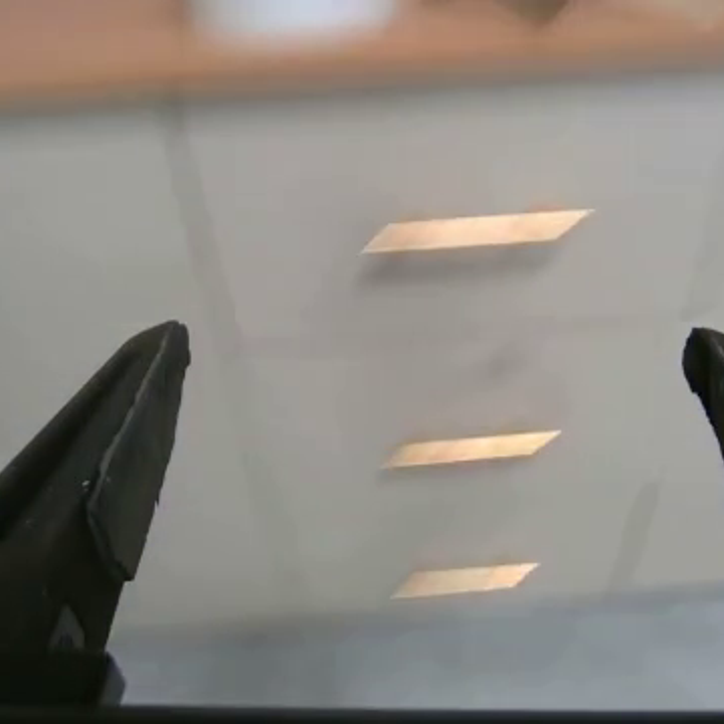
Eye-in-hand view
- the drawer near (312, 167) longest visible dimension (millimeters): 394
